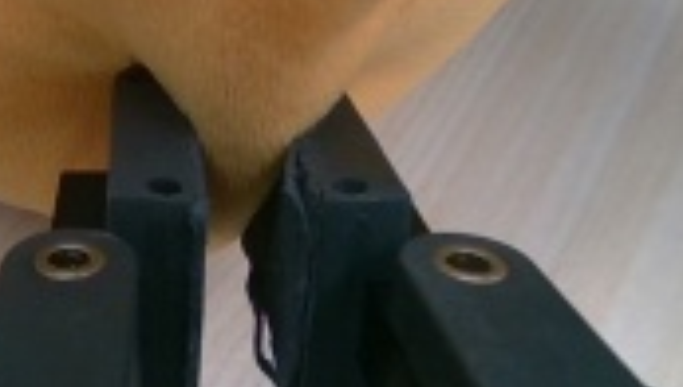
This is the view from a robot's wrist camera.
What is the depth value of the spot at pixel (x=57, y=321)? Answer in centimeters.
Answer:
That's 6.2 centimeters.
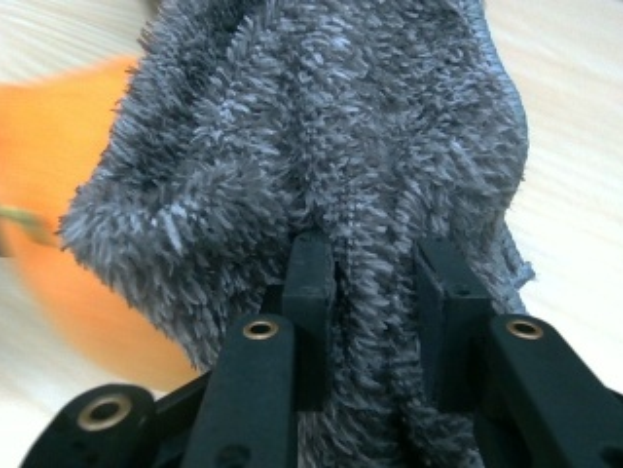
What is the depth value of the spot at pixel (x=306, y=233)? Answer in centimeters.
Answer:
That's 10.0 centimeters.
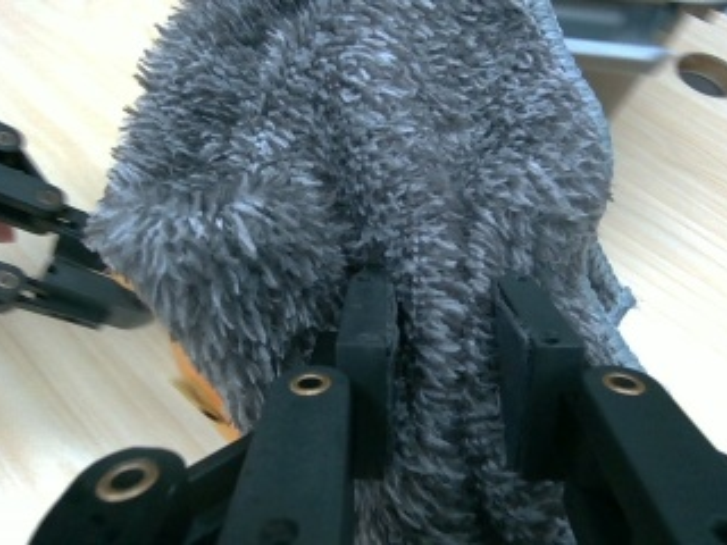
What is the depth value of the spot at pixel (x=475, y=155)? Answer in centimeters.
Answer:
That's 11.7 centimeters.
